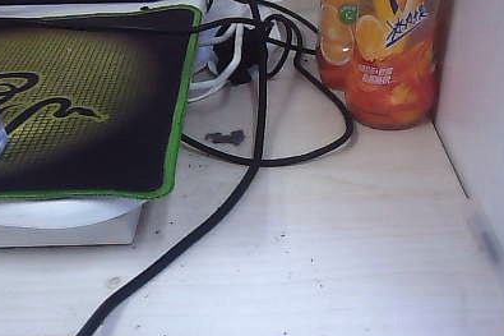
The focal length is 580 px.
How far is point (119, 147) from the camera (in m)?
0.305
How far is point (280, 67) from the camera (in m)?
0.514
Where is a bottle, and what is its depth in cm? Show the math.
Position in the image: (391, 91)
Opposite edges: (354, 29), (433, 35)
Size in pixels = √((433 - 354)² + (35 - 29)²) = 79 px
Actual size ≈ 5.3 cm
Depth = focal length × actual size / size in pixels = 580 × 5.3 / 79 = 38.9 cm
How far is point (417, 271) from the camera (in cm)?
32.1
